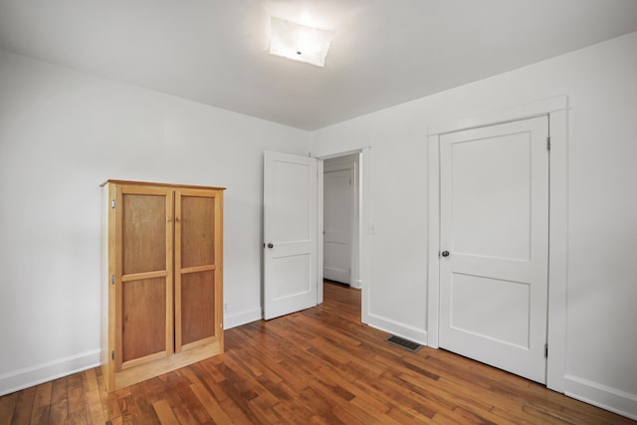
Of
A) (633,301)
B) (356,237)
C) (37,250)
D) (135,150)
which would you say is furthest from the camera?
(356,237)

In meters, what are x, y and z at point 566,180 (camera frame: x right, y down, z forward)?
(1.80, -0.23, 2.03)

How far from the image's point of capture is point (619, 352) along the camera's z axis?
183 cm

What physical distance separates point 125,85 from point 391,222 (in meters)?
2.90

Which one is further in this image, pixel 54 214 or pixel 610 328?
pixel 54 214

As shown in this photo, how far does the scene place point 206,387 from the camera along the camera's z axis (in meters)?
2.11

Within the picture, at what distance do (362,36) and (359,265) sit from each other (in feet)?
12.5

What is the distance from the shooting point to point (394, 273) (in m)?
3.04

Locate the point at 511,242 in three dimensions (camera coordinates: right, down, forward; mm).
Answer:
(1578, 245, 2295)

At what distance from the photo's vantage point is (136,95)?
2609mm

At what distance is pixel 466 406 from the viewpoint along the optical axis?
1895 mm

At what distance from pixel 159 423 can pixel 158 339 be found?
2.14ft

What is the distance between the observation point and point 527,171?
2213 mm

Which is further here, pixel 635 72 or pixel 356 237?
pixel 356 237

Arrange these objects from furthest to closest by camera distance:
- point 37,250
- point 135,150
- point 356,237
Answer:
point 356,237
point 135,150
point 37,250

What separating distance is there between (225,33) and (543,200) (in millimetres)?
2575

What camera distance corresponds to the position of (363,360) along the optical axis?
249 centimetres

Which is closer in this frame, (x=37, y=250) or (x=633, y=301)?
(x=633, y=301)

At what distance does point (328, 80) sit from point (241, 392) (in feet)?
8.54

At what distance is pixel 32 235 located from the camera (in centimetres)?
215

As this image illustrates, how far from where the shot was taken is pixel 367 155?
329 cm

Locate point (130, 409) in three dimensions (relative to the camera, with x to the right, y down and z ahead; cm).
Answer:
(-125, 131, 187)

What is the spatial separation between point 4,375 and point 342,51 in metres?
3.38
